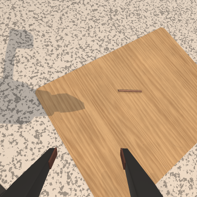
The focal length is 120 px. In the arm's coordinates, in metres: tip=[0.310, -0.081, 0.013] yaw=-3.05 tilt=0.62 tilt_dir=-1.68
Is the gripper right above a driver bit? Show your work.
Driver bit: pixel (130, 90)
Where the gripper would land if lowered straight down: (85, 144)
Offset right in the image ≈ 0.088 m
Offset up in the image ≈ 0.106 m
Image right, in the arm's axes = (cos(yaw), sin(yaw)) = (cos(-3.05), sin(-3.05)) = (-0.996, -0.091)
Image up, in the arm's axes = (-sin(yaw), cos(yaw)) = (0.091, -0.996)
Move = offset right × image right + offset up × image up = 0.088 × (-0.996, -0.091) + 0.106 × (0.091, -0.996) = (-0.078, -0.114) m
Goal = tip + move = (0.310, -0.081) + (-0.078, -0.114) = (0.232, -0.195) m
Length of the move = √((-0.078)² + (-0.114)²) = 0.138 m
Lined up (within 0.02 m)? 0.138 ≥ 0.02, so no
